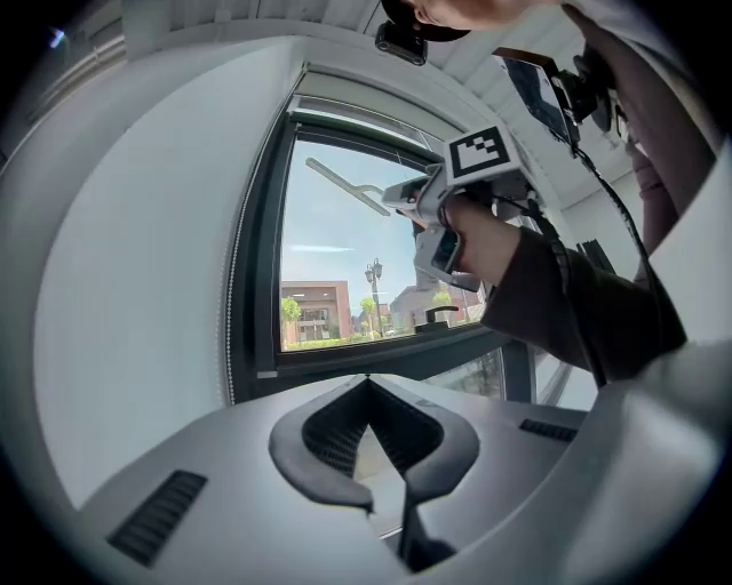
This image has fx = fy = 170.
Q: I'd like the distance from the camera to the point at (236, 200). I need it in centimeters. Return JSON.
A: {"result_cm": 24.2}
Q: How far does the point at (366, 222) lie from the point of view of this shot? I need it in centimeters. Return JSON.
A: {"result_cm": 48.7}
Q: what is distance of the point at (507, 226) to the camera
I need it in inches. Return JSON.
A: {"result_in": 5.1}
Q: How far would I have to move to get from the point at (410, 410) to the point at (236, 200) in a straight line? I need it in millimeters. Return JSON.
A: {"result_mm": 371}
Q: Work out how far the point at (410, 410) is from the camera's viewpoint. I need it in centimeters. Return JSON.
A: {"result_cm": 6.8}
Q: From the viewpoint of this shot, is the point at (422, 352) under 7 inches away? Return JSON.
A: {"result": false}
